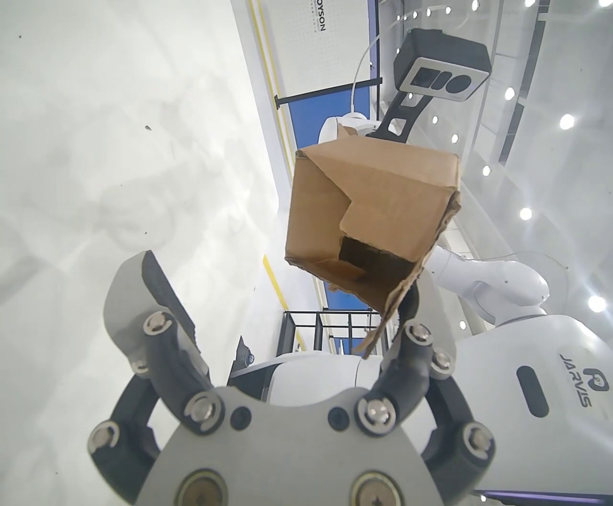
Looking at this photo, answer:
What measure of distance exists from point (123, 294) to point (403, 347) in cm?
9.8

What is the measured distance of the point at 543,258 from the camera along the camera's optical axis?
3588 mm

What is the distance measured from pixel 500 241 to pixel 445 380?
5.856 metres

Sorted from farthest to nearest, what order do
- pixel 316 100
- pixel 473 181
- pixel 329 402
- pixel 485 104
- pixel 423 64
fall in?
1. pixel 473 181
2. pixel 485 104
3. pixel 316 100
4. pixel 423 64
5. pixel 329 402

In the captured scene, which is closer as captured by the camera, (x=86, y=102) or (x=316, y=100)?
(x=86, y=102)

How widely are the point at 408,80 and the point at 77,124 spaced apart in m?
0.254

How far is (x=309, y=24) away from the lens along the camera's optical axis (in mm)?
2099

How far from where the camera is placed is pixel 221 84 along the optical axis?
362mm

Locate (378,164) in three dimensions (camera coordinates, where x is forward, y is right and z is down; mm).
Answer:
(108, 41, -44)

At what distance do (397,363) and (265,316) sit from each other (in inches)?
83.64

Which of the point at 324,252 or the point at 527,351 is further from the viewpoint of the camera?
the point at 527,351

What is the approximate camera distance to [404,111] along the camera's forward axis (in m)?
0.228

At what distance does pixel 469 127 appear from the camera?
15.407 feet

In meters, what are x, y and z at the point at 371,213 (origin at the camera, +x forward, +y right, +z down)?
(0.105, 0.036, -0.020)

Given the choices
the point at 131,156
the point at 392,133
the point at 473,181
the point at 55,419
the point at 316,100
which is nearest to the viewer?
the point at 55,419

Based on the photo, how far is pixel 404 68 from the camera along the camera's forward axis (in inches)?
6.54

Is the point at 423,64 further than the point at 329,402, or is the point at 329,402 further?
the point at 423,64

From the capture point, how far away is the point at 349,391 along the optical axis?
0.063 m

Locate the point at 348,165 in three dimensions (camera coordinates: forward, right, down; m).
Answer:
(0.107, 0.026, -0.043)

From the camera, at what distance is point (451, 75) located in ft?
0.539

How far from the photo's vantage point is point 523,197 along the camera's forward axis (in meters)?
3.867

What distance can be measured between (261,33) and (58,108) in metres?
2.994

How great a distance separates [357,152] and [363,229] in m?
0.046
